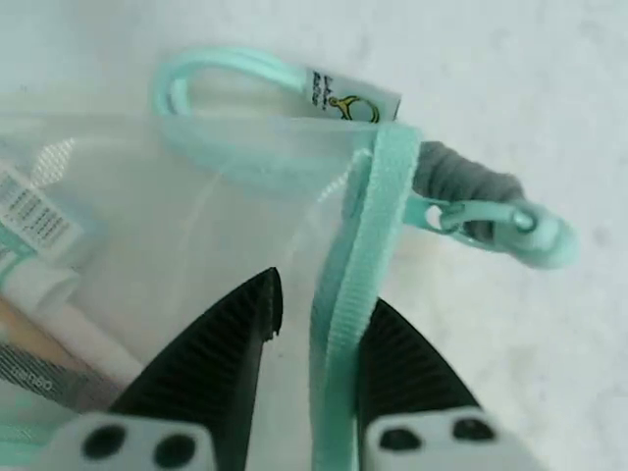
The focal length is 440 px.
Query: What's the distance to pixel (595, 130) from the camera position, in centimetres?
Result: Approximately 15.8 centimetres.
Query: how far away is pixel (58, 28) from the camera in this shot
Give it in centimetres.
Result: Maybe 16.0 centimetres.
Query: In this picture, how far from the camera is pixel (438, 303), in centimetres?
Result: Roughly 16.6 centimetres.
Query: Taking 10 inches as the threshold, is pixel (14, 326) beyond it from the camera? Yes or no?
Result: no
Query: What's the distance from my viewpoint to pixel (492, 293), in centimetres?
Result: Depth: 16.4 centimetres.
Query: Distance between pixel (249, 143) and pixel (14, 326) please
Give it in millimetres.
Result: The distance is about 97 millimetres.
